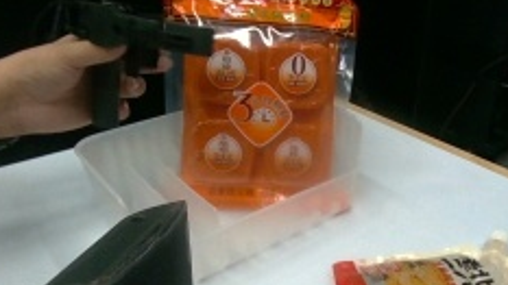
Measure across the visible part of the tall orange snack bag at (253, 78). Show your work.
Physical size ≈ 16.0 cm
Edges: (184, 78), (349, 78)
Size in the image = 349 - 184 = 165 px
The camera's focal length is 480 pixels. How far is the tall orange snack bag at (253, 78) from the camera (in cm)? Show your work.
Depth = focal length * physical size / size in the image = 480 * 16.0 / 165 = 46.5 cm
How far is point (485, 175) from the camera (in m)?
0.55
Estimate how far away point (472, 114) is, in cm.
169.1
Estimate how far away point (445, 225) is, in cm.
47.0
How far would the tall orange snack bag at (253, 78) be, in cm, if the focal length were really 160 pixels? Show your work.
Depth = focal length * physical size / size in the image = 160 * 16.0 / 165 = 15.5 cm
